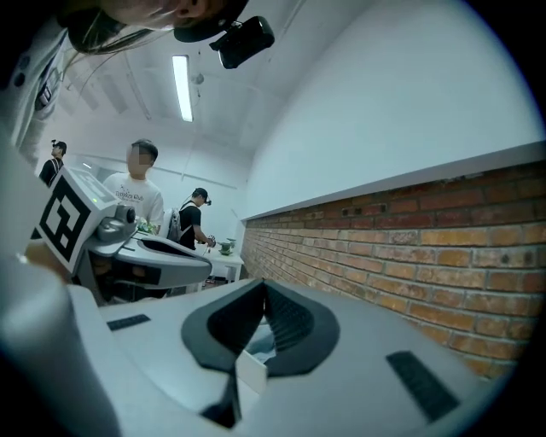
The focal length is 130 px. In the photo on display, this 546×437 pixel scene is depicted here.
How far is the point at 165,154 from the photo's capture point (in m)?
2.265

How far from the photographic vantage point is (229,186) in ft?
9.136

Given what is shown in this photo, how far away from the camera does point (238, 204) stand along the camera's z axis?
284.4 centimetres

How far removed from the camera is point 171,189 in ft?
7.664

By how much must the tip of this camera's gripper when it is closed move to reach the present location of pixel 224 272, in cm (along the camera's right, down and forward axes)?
(-91.2, 115.5, 255.9)

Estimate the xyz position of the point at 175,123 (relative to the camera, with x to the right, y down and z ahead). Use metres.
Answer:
(-2.183, -2.291, 2.284)

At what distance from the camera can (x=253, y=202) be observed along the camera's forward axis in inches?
73.66

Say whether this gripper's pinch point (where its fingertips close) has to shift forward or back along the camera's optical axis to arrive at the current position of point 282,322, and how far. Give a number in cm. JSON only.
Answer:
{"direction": "back", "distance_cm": 2.6}

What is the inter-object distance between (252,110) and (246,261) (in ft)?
8.377

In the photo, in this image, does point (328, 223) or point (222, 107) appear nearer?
point (328, 223)

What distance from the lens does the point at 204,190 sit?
5.466 feet

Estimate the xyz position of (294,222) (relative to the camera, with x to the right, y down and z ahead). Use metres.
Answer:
(0.231, 0.032, 1.024)

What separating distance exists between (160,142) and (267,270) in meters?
3.444

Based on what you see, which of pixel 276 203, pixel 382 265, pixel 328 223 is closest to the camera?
pixel 382 265

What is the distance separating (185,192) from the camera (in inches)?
96.34

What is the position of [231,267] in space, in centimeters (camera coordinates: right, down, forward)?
(-69.6, 99.3, 245.6)

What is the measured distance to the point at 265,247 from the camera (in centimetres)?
146.6

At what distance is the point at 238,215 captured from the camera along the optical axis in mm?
2828

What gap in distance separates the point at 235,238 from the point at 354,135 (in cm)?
262.2

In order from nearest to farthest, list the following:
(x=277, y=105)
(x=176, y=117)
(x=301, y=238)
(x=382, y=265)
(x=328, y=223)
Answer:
(x=382, y=265)
(x=328, y=223)
(x=301, y=238)
(x=277, y=105)
(x=176, y=117)

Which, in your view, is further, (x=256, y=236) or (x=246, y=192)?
(x=246, y=192)

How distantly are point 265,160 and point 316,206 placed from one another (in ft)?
4.075

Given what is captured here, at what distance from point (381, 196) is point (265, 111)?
2.192 meters

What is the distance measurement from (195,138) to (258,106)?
1.745 meters

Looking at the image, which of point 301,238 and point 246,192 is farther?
point 246,192

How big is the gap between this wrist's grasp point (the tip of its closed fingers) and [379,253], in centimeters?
54.0

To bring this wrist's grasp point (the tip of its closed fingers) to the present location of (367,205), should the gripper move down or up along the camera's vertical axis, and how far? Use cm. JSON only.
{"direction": "up", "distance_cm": 11.2}
